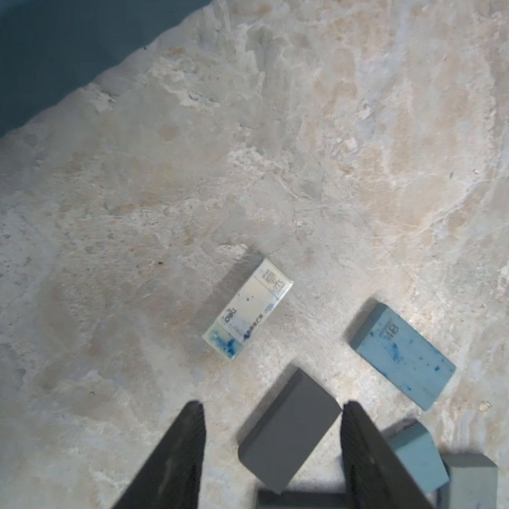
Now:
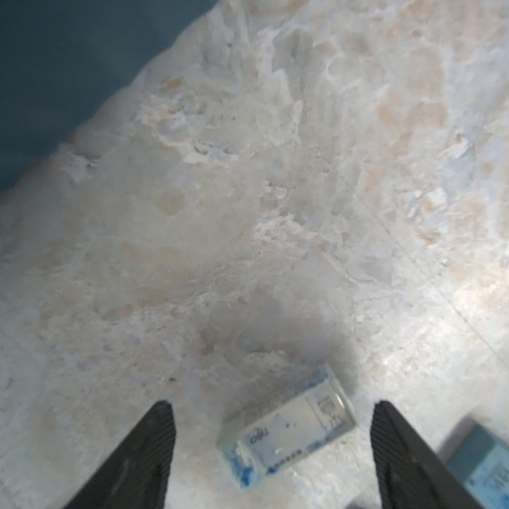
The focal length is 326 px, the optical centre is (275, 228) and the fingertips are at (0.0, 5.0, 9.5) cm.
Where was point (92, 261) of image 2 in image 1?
[106, 170]
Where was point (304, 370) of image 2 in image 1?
[259, 259]
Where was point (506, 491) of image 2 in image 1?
[394, 340]
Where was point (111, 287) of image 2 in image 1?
[119, 190]
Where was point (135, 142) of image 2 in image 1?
[146, 87]
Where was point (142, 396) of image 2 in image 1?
[136, 275]
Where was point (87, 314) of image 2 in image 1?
[97, 209]
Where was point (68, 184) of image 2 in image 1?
[93, 112]
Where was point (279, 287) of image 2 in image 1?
[243, 198]
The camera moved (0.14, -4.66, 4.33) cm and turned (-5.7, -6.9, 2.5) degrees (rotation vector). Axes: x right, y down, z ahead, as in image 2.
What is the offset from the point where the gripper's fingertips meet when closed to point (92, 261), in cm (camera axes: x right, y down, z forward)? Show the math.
In image 1: (106, 170)
Lens distortion: small
With the camera's turn undone = (106, 170) rotated by (5.7, 6.9, -2.5) degrees = (147, 146)
Disparity in y = 146 - 261 = -115 px
Pixels from centre = 146 - 228 = -82 px
Depth = (focal length * move down - pixels from centre * move ahead) / disparity = (326 * (-4.66) - (-82) * 4.33) / (-115) = (-1519.16 - (-355.06)) / (-115) = -1164.1 / (-115) = 10.1 cm
Right of the camera = (x - centre x) * depth / focal length = (92 - 275) * 10.1 / 326 = -5.7 cm
Down from the camera = (y - centre y) * depth / focal length = (261 - 228) * 10.1 / 326 = 1.0 cm
From the fingertips = (right, down, depth) - fingertips = (-5.7, 1.0, 10.1) - (0.0, 5.0, 9.5) = (-5.7, -4.0, 0.6) cm
Between the fingers? no
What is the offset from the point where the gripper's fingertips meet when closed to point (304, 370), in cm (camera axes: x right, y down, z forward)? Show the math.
In image 1: (259, 259)
Lens distortion: small
With the camera's turn undone = (259, 259) rotated by (5.7, 6.9, -2.5) degrees = (299, 226)
Disparity in y = 226 - 370 = -144 px
Pixels from centre = 226 - 228 = -2 px
Depth = (focal length * move down - pixels from centre * move ahead) / disparity = (326 * (-4.66) - (-2) * 4.33) / (-144) = (-1519.16 - (-8.66)) / (-144) = -1510.5 / (-144) = 10.5 cm
Right of the camera ≈ 1.0 cm
Down from the camera ≈ 4.3 cm
From the fingertips = (right, down, depth) - fingertips = (1.0, 4.3, 10.5) - (0.0, 5.0, 9.5) = (1.0, -0.7, 1.0) cm
Between the fingers? maybe
